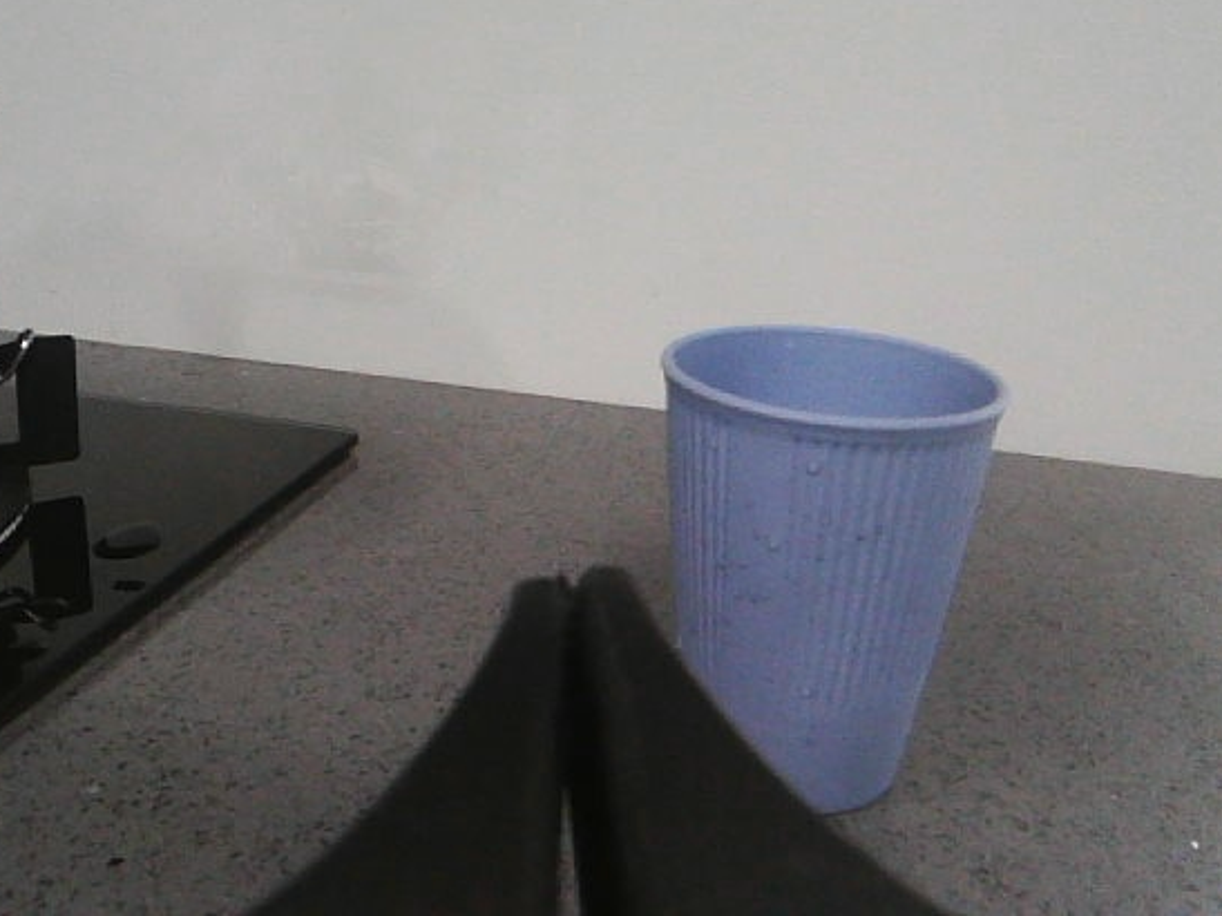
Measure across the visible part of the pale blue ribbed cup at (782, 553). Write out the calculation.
Physical size ≈ 6.7 cm
Edges: (672, 524), (951, 598)
Apparent size = sqrt((951 - 672)^2 + (598 - 524)^2) = 289 px
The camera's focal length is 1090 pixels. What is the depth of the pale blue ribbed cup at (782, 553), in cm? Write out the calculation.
Distance from the camera = focal length * physical size / apparent size = 1090 * 6.7 / 289 = 25.3 cm
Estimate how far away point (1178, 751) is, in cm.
30.6
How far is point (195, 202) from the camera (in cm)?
59.7
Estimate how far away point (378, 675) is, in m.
0.323
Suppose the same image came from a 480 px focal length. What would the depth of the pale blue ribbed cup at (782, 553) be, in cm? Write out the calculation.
Distance from the camera = focal length * physical size / apparent size = 480 * 6.7 / 289 = 11.1 cm
